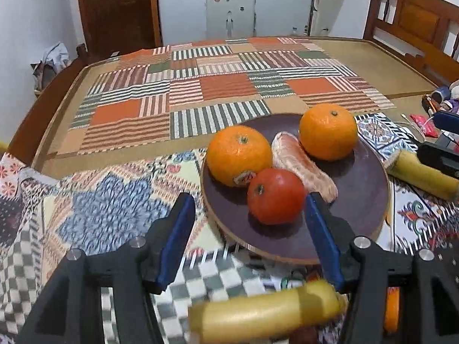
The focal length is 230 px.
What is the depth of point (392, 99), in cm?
79.7
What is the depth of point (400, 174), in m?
0.23
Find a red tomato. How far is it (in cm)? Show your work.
Pixel: (276, 195)
Edges: (273, 224), (279, 169)
Size in the image = sqrt((279 - 273)^2 + (224 - 169)^2) = 55 px
Real size: about 4.4 cm
Depth = focal length * real size / size in the image = 230 * 4.4 / 55 = 18.4 cm
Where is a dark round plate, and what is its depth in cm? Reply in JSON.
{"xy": [359, 176], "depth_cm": 23.5}
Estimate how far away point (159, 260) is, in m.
0.07
